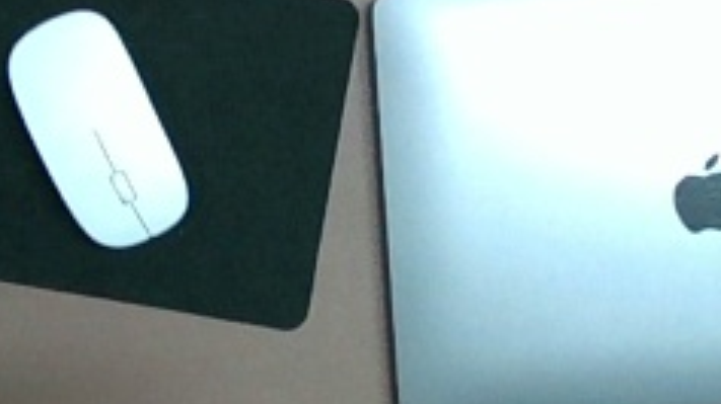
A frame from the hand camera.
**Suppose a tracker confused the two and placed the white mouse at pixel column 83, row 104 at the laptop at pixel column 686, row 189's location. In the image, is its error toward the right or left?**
right

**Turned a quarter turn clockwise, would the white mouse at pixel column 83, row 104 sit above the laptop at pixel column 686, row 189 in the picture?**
yes

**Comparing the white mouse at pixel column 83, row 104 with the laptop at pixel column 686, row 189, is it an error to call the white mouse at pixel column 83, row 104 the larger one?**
yes

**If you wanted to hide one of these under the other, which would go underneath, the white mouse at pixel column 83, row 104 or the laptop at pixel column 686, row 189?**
the white mouse

